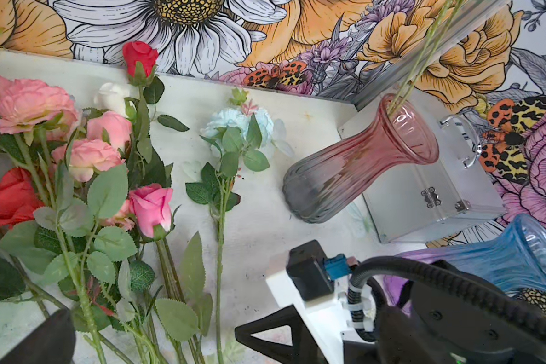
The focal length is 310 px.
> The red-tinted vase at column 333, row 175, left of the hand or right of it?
Right
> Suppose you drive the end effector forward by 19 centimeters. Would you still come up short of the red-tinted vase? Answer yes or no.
Yes
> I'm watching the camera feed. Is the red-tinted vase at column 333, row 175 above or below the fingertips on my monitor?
Above
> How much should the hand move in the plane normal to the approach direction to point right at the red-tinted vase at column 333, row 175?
Right by 15.3 centimeters, down by 14.8 centimeters
